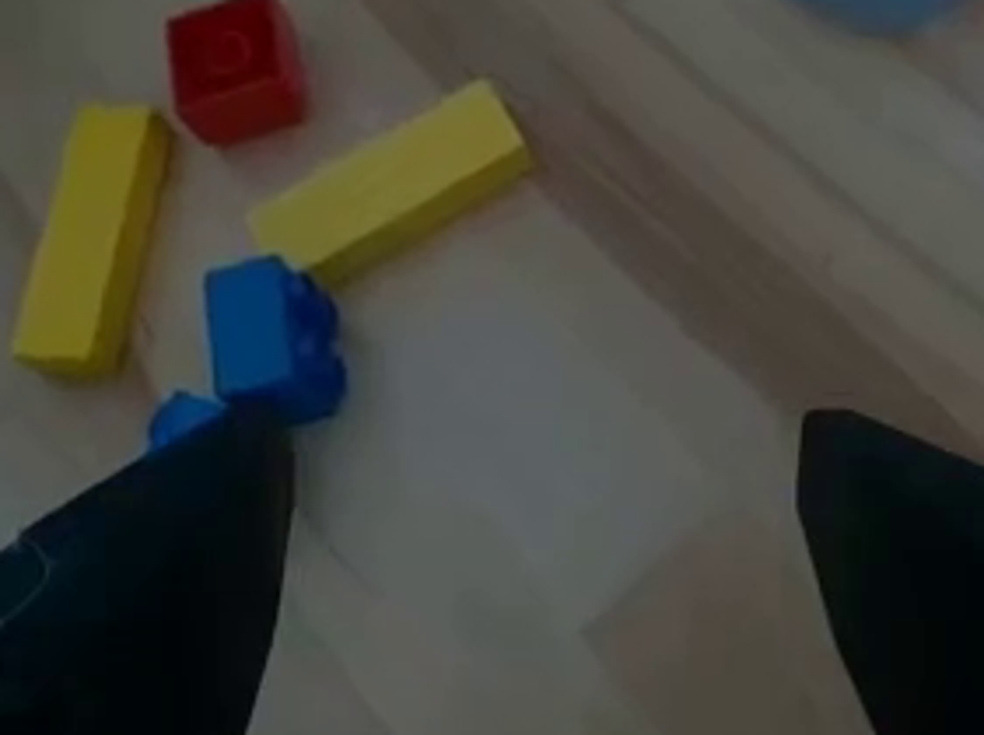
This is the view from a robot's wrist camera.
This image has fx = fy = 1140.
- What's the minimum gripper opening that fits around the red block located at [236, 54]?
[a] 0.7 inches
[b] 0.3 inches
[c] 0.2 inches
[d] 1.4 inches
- [d]
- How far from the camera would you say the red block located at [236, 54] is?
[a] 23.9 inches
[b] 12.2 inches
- [b]
